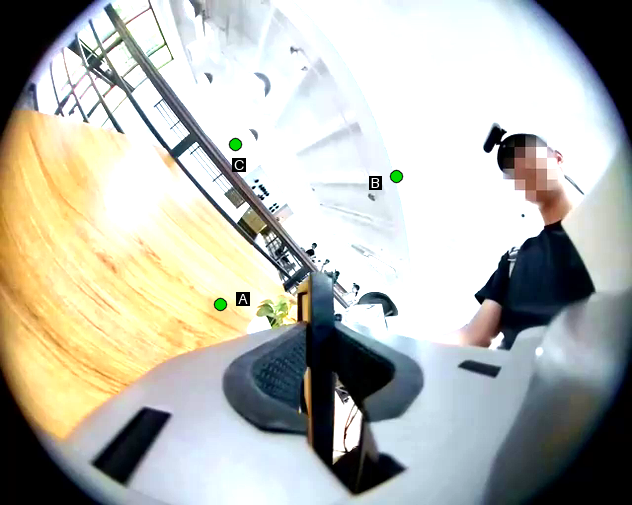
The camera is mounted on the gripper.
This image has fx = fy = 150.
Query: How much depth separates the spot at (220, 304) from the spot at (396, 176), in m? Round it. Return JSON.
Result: {"answer_m": 1.0}
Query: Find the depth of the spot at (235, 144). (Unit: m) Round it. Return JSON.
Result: {"answer_m": 4.2}
